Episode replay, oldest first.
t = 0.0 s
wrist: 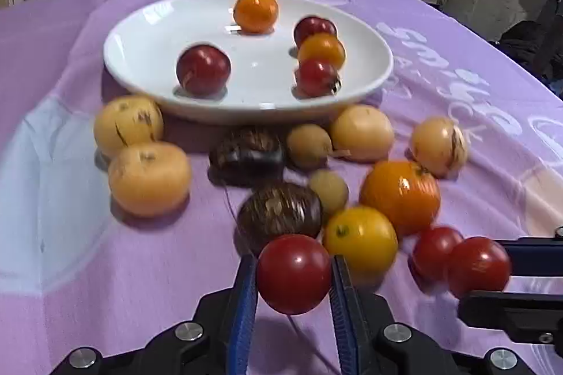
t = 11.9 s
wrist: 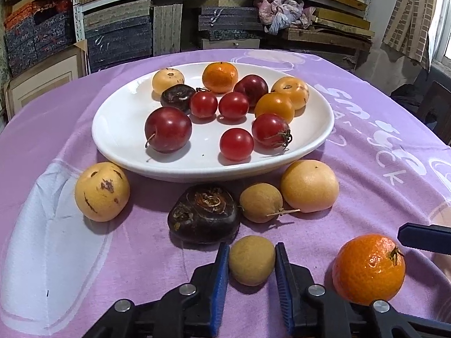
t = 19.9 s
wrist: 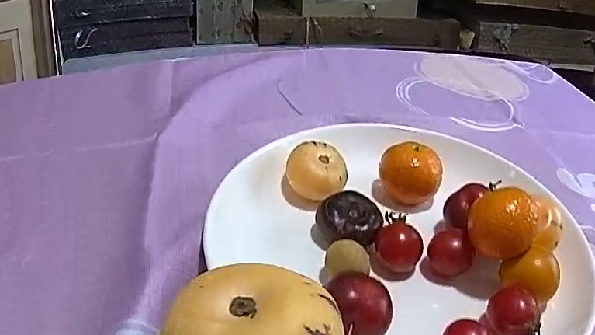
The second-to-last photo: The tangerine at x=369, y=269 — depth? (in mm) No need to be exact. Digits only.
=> 96
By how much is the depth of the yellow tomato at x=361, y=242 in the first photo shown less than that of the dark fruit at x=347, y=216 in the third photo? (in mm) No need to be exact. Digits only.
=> 150
